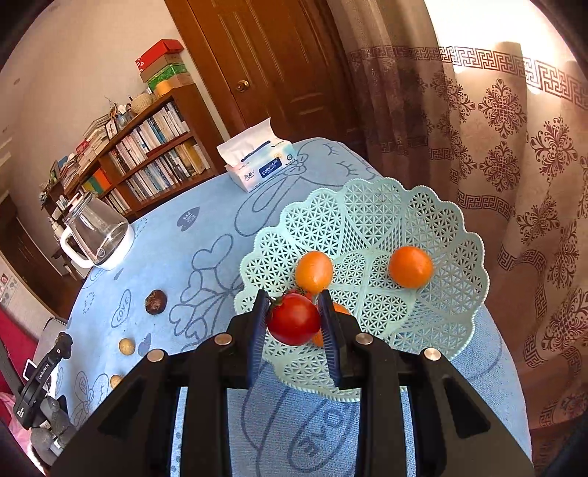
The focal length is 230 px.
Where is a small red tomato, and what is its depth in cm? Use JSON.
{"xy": [293, 318], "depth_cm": 10.9}
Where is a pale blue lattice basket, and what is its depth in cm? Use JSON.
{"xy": [358, 224], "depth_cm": 25.0}
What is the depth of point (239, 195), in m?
0.43
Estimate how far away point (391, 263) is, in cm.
19.0
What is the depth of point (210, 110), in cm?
112.7
